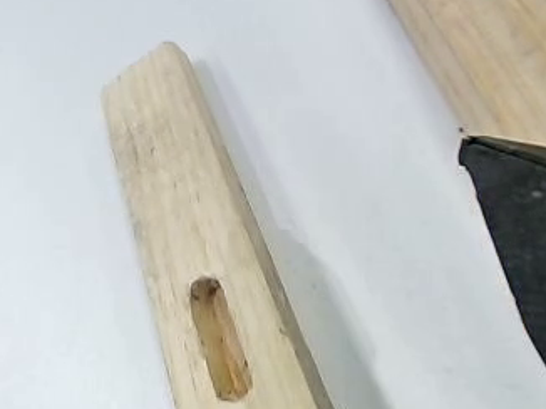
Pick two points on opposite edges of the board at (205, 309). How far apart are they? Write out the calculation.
Actual size ≈ 4.1 cm
Endpoints: (157, 329), (278, 280)
Apparent size = √((278 − 157)² + (329 − 280)²) = 131 px
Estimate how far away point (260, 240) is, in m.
0.165
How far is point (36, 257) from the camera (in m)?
0.203
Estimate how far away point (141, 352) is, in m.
0.168
